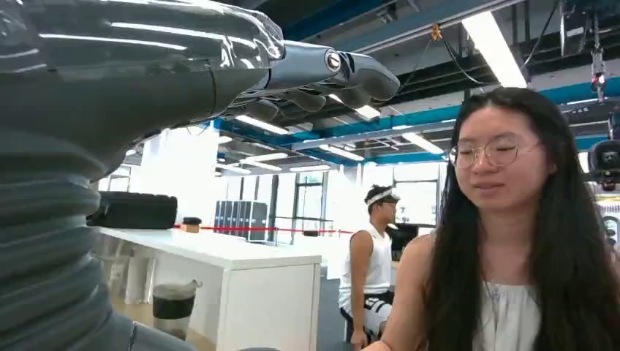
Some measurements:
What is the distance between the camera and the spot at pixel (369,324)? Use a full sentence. The distance between the lens and the spot at pixel (369,324) is 1.78 m.
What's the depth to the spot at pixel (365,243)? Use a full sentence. The spot at pixel (365,243) is at a depth of 1.93 m.
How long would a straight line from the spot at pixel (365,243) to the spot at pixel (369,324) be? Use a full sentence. The 3D distance between the spot at pixel (365,243) and the spot at pixel (369,324) comes to 0.46 m.
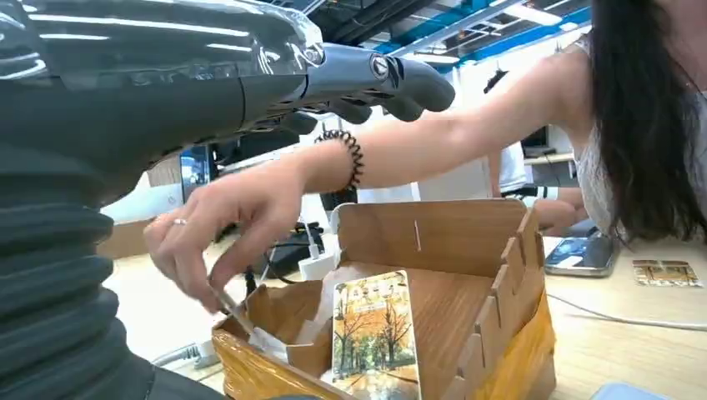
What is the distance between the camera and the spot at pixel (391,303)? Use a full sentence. The distance between the lens and the spot at pixel (391,303) is 0.24 m.
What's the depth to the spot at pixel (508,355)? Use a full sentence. The spot at pixel (508,355) is at a depth of 0.20 m.
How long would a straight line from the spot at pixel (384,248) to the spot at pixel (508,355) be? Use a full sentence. The 3D distance between the spot at pixel (384,248) and the spot at pixel (508,355) comes to 0.16 m.
